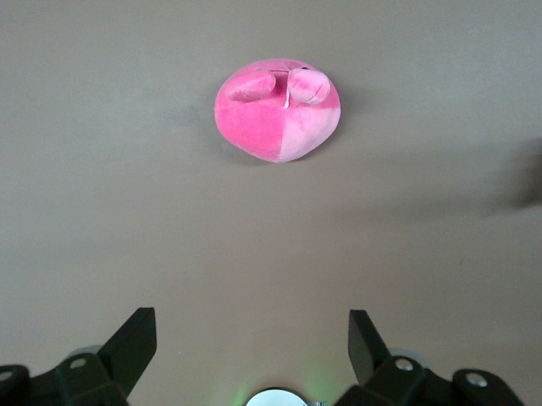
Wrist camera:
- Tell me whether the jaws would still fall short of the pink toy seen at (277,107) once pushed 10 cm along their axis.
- yes
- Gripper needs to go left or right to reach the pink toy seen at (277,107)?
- right
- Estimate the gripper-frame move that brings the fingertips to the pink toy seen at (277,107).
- right by 1.5 cm, up by 17.2 cm, forward by 30.1 cm
